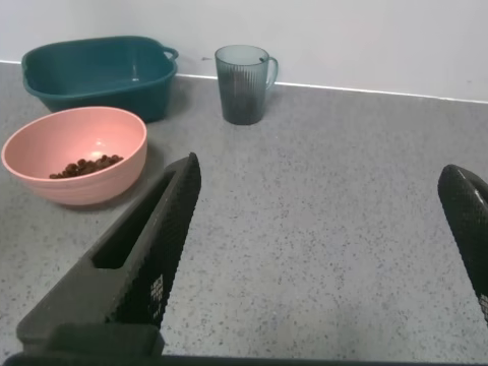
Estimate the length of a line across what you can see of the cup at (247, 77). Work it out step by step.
Real size ≈ 13.1 cm
Edges: (247, 46), (247, 124)
Size in the image = 124 - 46 = 78 px
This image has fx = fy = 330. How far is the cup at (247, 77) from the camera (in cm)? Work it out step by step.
Distance = focal length × real size / size in the image = 330 × 13.1 / 78 = 55.4 cm
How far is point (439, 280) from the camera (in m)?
0.358
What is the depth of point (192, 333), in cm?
29.4
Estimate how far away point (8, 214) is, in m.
0.380
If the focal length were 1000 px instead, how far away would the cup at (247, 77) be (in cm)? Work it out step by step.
Distance = focal length × real size / size in the image = 1000 × 13.1 / 78 = 167.9 cm
